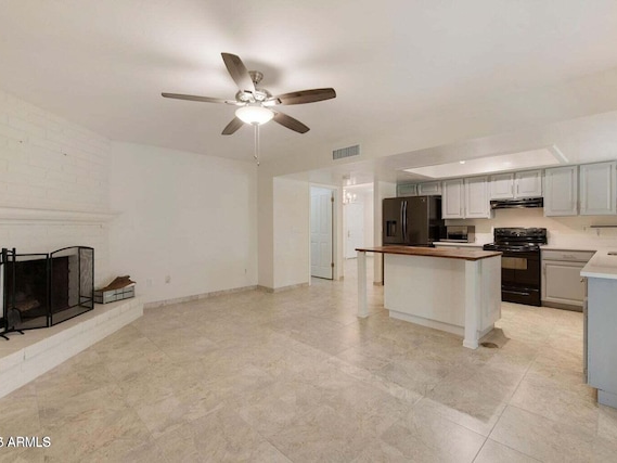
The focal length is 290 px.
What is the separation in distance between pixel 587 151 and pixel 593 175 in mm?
877

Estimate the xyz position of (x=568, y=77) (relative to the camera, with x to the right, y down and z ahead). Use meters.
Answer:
(2.15, -1.27, 2.35)

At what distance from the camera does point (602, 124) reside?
2.61 m

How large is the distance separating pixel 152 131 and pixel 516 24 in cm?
398

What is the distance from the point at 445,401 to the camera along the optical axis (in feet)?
6.88

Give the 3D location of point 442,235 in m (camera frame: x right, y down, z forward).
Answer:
(2.72, 0.09, 5.85)

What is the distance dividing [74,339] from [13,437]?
4.20 feet

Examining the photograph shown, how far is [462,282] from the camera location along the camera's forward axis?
129 inches

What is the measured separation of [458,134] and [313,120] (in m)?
1.59

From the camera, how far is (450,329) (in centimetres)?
342

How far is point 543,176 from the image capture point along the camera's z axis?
14.9 feet

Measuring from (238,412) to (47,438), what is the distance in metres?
1.11

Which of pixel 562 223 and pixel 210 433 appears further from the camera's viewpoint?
pixel 562 223

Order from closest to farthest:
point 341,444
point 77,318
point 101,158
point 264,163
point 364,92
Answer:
point 341,444 → point 364,92 → point 77,318 → point 101,158 → point 264,163

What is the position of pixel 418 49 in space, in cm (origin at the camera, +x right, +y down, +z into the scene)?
(78, -129, 206)

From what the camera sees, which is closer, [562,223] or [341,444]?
[341,444]

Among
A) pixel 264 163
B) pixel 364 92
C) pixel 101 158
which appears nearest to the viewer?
pixel 364 92

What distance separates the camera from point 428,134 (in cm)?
324

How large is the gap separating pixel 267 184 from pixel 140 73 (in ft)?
10.8

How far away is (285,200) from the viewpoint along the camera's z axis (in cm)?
580

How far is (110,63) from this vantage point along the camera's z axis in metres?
2.33

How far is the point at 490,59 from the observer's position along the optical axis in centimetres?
214

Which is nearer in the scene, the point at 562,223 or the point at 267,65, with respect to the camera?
the point at 267,65
